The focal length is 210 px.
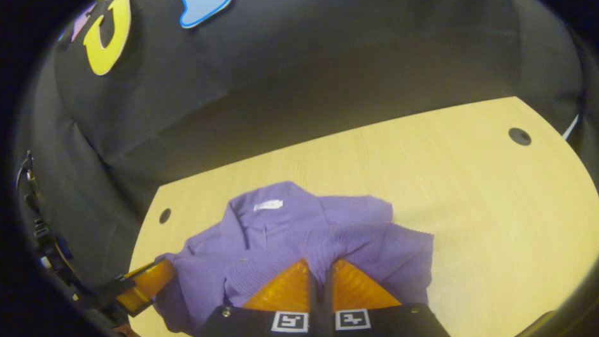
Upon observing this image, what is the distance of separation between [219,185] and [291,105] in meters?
0.263

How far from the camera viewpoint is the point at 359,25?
0.782 feet

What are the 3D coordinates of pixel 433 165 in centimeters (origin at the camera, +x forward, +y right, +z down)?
(27.3, 21.0, -0.6)

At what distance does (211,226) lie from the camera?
1.198 ft

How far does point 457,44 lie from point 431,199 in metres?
0.335

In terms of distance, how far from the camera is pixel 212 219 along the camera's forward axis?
37.8 centimetres

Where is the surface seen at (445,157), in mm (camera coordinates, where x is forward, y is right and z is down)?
(272, 236, -22)

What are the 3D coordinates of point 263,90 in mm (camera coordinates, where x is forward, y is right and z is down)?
(347, -68, -162)

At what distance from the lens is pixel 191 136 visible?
1.449 ft

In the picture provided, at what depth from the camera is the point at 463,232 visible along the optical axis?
17.9 cm

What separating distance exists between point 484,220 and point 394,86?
30.1cm

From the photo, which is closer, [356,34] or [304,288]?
[304,288]

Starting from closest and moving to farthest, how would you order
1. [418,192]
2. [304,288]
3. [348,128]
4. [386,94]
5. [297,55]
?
[304,288]
[418,192]
[297,55]
[386,94]
[348,128]

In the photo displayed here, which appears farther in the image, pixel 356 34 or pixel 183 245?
pixel 183 245

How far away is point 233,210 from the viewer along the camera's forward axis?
1.106 feet

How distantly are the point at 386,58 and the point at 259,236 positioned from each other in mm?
397

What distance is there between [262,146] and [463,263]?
44.7 cm

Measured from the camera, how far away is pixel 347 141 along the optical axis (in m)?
0.392

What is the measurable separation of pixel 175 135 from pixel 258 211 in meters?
0.319

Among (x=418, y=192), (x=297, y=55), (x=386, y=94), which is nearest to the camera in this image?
(x=418, y=192)

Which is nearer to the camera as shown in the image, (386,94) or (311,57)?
(311,57)

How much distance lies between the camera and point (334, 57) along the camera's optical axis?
290 millimetres

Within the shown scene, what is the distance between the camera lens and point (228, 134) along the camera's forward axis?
0.432 metres
